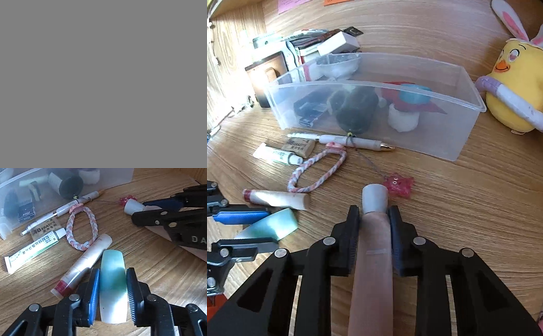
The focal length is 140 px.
line length the surface at column 99, row 223 to the teal-and-white tube at column 113, row 283 (cm): 9.1
distance between the green-printed ointment tube at column 32, row 250 and the small eraser at column 45, row 228 (cm): 3.6
depth difference (the green-printed ointment tube at column 32, row 250 farther than the teal-and-white tube at column 113, row 283) (cm): 2.3
depth to the small eraser at column 45, row 228 (cm): 15.6
